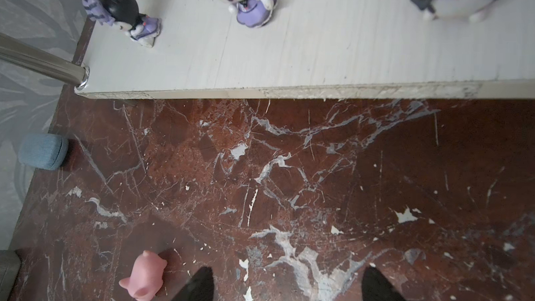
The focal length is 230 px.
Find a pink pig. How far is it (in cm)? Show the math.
Position in the image: (143, 284)
Edges: (133, 267), (160, 287)
Span in pixels = √((160 − 133)² + (287 − 267)²) = 34 px
True span ≈ 3.4 cm
Depth = focal length × true span ÷ span in pixels = 230 × 3.4 ÷ 34 = 23.0 cm
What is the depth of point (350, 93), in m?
0.128
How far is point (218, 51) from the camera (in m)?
0.178
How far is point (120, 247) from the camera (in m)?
0.291
